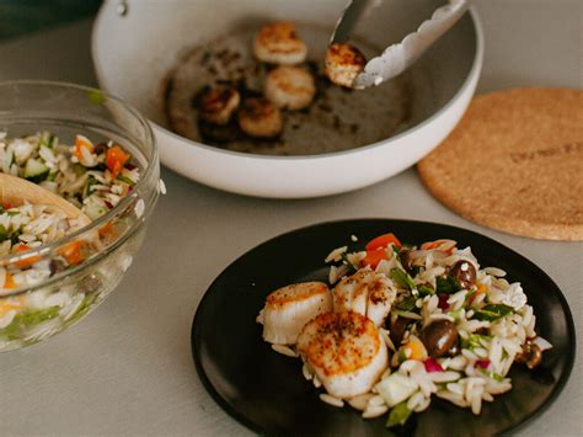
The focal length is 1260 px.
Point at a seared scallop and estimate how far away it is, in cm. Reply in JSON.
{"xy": [343, 352], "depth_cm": 68.0}
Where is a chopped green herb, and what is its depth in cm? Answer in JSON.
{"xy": [492, 312], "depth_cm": 71.1}
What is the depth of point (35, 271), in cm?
67.8
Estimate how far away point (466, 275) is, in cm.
72.6
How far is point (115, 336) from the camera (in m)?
0.779
